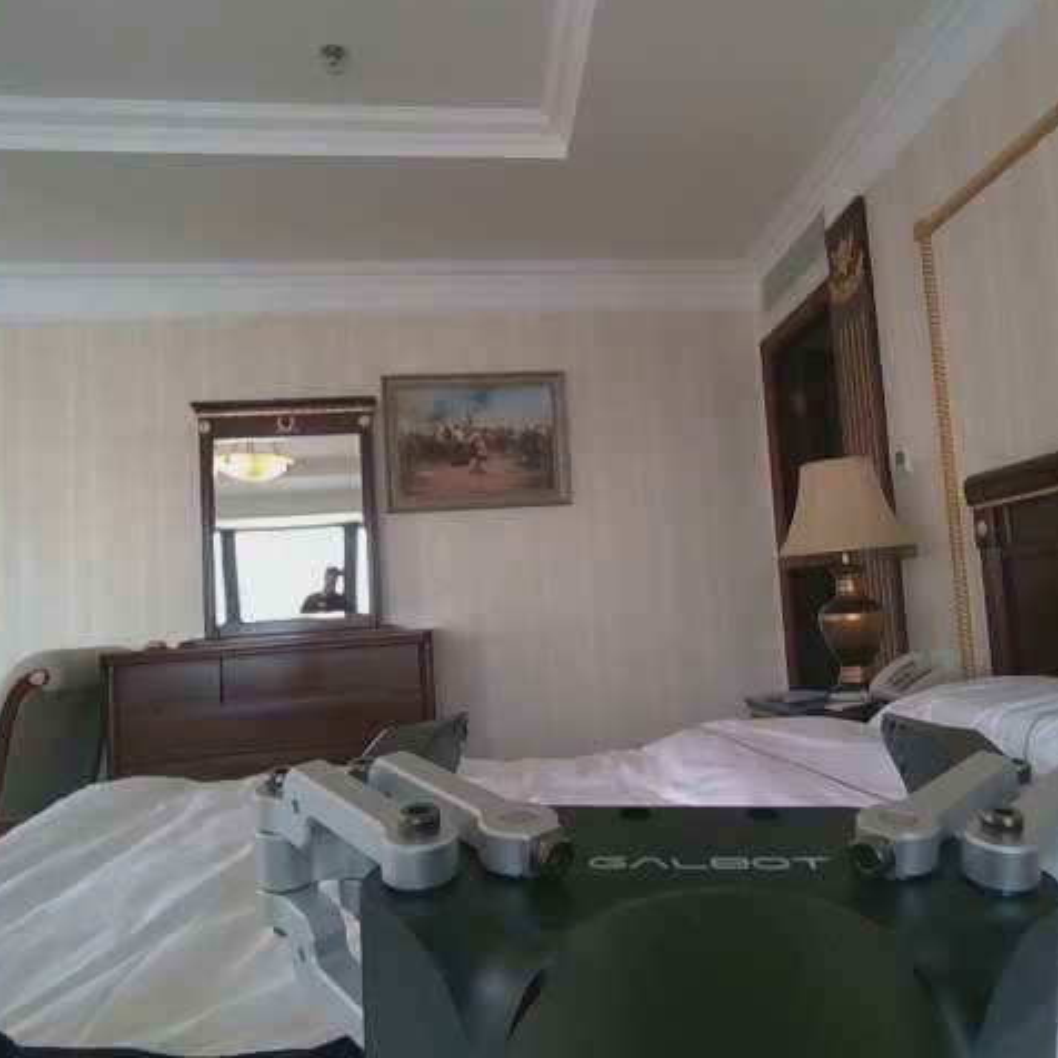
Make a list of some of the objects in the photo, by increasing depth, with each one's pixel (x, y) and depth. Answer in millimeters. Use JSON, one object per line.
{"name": "wooden nightstand", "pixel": [859, 707], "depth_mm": 2306}
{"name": "white telephone", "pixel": [912, 672], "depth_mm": 2372}
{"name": "gold table lamp", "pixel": [843, 512], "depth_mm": 2621}
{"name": "brown wooden dresser", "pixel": [207, 710], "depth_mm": 3091}
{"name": "wood framed mirror", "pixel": [290, 525], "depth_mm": 3628}
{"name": "framed painting", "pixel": [467, 441], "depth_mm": 3819}

